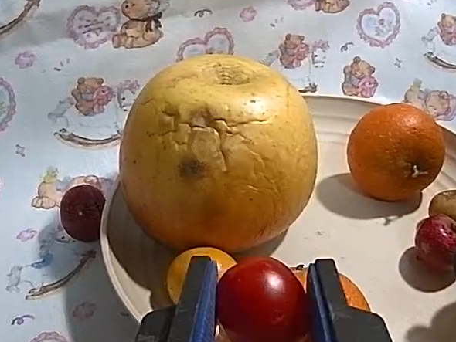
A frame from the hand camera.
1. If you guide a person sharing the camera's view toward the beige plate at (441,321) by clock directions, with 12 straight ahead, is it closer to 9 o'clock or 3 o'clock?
3 o'clock.
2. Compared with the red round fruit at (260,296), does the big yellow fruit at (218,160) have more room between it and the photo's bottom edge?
Yes.
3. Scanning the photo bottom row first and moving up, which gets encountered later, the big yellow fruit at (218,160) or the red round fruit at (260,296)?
The big yellow fruit.
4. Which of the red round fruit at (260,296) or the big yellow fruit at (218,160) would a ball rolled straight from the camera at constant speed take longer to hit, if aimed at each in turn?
The big yellow fruit.
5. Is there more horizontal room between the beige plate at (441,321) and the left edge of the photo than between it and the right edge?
Yes.
